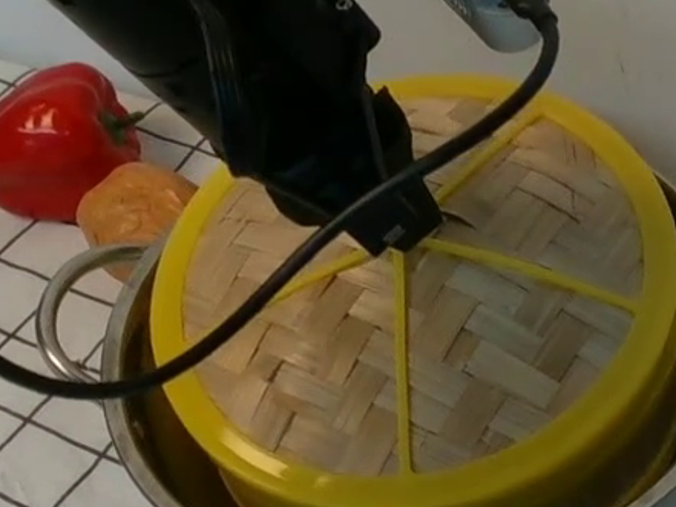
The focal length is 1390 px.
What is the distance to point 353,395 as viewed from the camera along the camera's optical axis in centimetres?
52.9

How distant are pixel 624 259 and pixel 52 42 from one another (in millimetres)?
448

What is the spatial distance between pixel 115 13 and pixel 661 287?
0.795 ft

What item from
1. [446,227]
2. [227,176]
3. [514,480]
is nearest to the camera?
[514,480]

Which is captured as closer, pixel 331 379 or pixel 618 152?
pixel 331 379

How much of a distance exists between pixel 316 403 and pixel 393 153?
103 millimetres

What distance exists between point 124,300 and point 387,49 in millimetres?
190

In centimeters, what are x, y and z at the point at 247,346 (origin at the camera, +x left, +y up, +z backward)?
(3.6, -3.7, -55.6)

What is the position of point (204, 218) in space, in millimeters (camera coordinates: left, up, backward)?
(58, 15, -613)

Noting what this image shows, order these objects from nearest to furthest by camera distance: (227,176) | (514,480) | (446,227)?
(514,480), (446,227), (227,176)

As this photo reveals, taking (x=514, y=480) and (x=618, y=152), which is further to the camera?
(x=618, y=152)

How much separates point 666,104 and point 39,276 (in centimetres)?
34.1

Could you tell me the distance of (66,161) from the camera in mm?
755

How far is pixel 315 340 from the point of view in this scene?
21.51 inches

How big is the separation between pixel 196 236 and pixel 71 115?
181 mm

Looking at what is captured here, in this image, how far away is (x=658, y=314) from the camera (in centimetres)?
53.0

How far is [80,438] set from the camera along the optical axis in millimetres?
667

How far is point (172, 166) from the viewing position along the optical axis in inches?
31.48

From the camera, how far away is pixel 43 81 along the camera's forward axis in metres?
0.776

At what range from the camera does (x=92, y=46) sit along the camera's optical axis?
33.62 inches

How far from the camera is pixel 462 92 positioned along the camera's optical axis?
0.634m

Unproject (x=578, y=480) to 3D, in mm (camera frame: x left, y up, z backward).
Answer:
(-90, -85, -510)

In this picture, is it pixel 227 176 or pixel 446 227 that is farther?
pixel 227 176
